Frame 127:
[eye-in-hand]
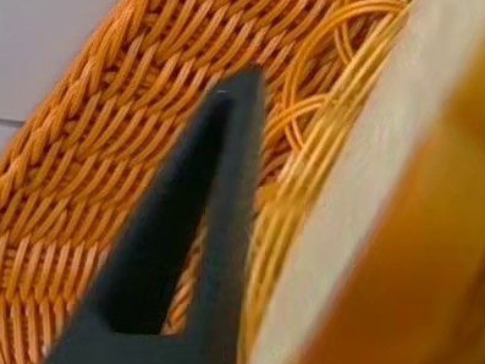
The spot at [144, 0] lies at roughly 0.248 m from the camera.
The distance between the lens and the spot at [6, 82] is 0.272 m.
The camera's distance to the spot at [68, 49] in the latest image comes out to 0.271 m.
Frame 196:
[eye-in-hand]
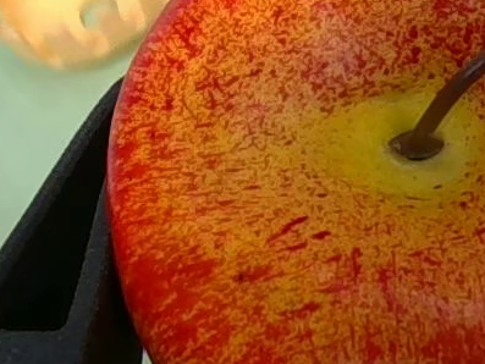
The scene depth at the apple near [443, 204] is 0.078 m.
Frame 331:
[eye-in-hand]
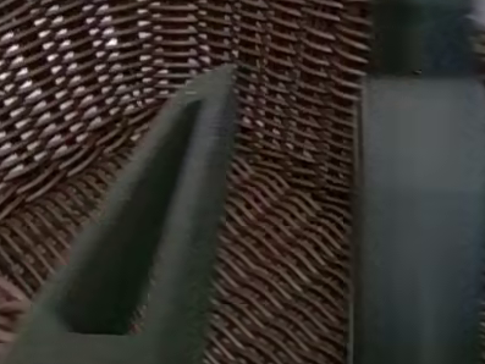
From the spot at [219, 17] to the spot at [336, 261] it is 0.135 m.
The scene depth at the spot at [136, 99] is 0.431 m.
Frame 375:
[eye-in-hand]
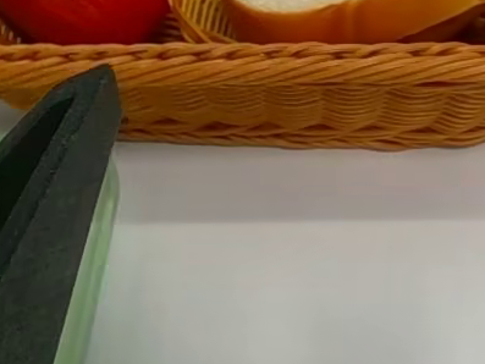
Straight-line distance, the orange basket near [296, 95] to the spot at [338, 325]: 0.095 m.
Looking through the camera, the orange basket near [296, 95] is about 0.325 m away.
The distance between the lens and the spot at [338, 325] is 0.324 m.
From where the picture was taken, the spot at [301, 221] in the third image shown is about 0.381 m away.
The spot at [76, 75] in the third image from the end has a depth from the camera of 0.198 m.
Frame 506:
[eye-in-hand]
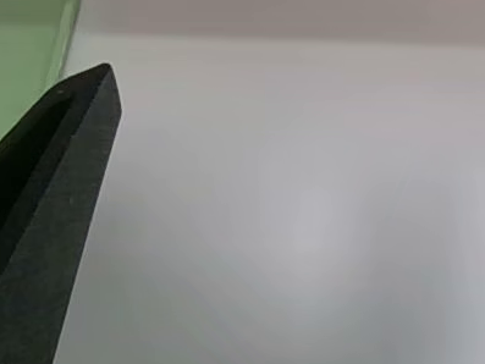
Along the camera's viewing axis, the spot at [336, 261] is 0.256 m out.
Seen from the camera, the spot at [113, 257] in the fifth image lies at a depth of 0.261 m.
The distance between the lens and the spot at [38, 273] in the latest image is 0.097 m.
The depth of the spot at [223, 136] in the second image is 0.087 m.
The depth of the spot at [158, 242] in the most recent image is 0.263 m.
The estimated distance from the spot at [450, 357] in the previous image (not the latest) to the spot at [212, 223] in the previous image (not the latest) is 0.120 m.
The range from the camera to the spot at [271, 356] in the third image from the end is 0.322 m.
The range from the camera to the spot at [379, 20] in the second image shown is 0.090 m.
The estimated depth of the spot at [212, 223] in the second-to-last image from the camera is 0.363 m.
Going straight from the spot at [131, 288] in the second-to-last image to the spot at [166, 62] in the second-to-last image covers 0.102 m.
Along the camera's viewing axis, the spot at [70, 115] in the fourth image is 0.113 m out.
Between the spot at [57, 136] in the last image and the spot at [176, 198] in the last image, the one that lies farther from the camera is the spot at [176, 198] in the last image.
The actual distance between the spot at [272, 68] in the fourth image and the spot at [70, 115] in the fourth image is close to 0.187 m.
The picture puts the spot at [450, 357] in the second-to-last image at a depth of 0.310 m.
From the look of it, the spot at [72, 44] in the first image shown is 0.270 m from the camera.
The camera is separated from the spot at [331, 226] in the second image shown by 0.078 m.
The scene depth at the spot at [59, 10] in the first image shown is 0.256 m.
